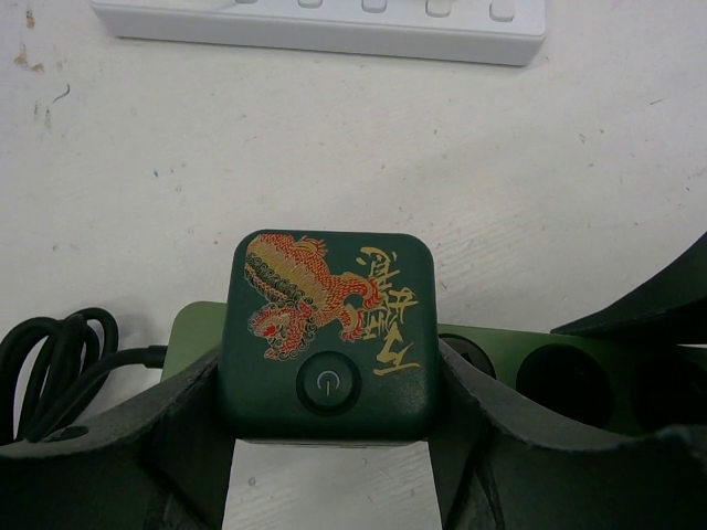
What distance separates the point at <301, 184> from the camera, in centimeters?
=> About 28.1 centimeters.
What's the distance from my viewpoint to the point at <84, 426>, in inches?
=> The depth is 3.0 inches.
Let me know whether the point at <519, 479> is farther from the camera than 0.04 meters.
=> Yes
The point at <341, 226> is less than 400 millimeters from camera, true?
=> Yes
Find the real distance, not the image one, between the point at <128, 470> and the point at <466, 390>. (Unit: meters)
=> About 0.065 meters apart.
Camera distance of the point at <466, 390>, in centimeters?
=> It's 9.3 centimeters away.
